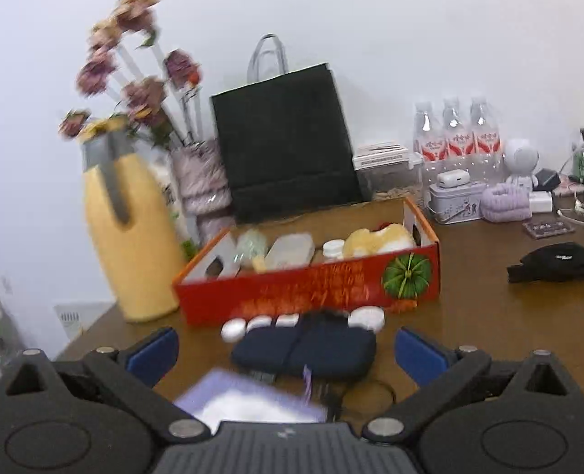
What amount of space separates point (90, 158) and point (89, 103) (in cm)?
52.0

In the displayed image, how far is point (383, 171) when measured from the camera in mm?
575

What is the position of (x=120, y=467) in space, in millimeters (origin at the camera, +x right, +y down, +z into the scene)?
(-27, 36, 40)

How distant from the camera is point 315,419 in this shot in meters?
0.231

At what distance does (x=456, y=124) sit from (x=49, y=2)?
4.064ft

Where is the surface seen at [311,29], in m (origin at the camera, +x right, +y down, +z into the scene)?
(0.042, -0.437, 0.623)

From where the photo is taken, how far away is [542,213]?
49.8cm

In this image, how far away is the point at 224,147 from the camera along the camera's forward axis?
25.65 inches

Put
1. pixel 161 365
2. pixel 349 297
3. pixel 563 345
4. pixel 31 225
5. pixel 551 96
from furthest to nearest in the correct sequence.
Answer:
1. pixel 31 225
2. pixel 551 96
3. pixel 349 297
4. pixel 563 345
5. pixel 161 365

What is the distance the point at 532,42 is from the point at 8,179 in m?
1.693

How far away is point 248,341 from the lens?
13.15 inches

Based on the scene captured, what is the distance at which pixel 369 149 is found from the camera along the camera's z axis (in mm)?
620

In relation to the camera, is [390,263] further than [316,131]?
No

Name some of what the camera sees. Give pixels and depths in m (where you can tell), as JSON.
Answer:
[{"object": "tin", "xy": [455, 202], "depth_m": 0.558}, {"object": "dark blue pouch", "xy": [305, 347], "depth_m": 0.302}, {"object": "clear lidded container", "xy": [291, 249]}, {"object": "black cloth", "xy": [562, 261], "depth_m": 0.302}, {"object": "flower vase", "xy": [198, 179], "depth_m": 0.668}, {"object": "black paper bag", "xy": [284, 147], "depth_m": 0.621}]

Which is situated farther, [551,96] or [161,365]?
[551,96]

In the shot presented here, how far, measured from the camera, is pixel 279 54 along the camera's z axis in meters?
0.654

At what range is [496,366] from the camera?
76 millimetres

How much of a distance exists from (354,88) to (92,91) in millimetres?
553
